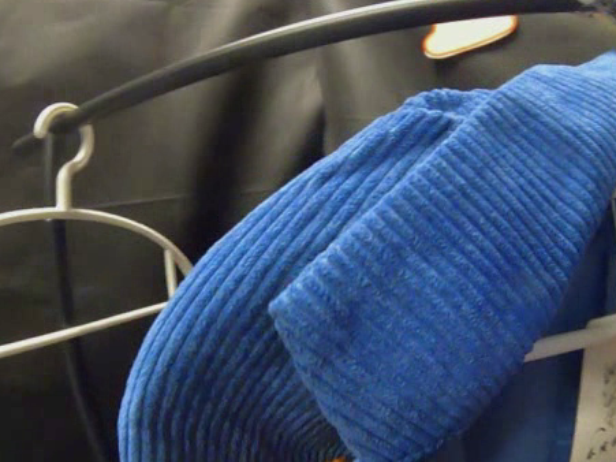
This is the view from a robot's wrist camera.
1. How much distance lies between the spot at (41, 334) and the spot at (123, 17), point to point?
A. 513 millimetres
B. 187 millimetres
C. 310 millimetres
A.
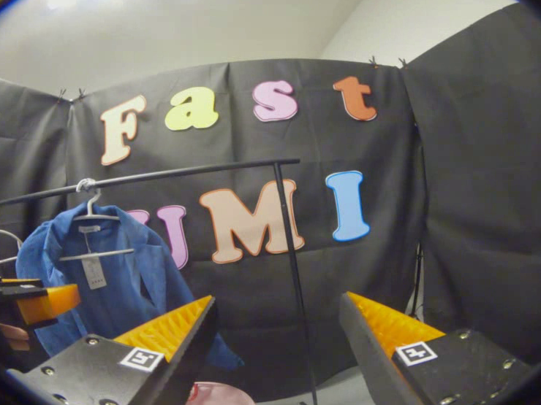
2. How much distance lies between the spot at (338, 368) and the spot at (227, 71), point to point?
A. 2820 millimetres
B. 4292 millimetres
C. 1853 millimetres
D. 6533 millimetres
C.
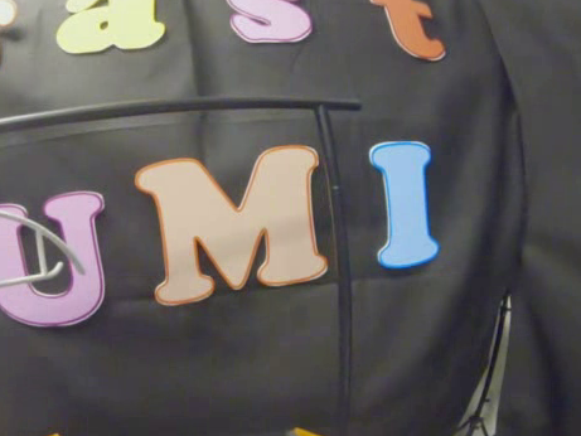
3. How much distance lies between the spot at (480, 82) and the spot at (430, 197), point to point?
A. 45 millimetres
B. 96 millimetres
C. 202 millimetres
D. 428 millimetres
D.
